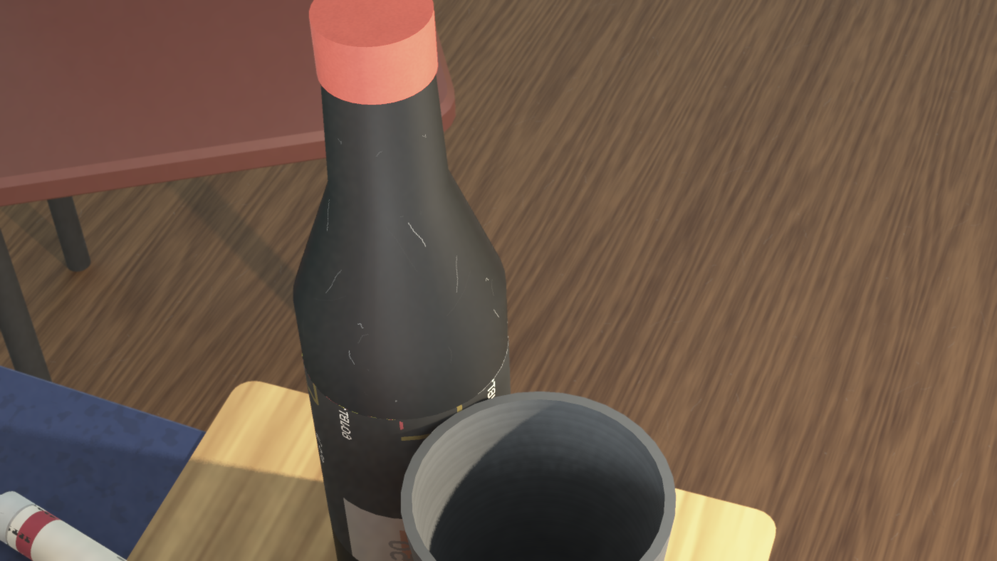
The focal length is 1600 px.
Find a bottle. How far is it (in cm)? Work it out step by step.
Pixel: (389, 272)
Edges: (294, 283), (505, 274)
Size in the image = √((505 - 294)² + (283 - 274)²) = 211 px
Actual size ≈ 5.8 cm
Depth = focal length · actual size / size in the image = 1600 · 5.8 / 211 = 44.0 cm
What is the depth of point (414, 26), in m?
0.378
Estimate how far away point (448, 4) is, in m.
2.246
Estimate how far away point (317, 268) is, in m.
0.428
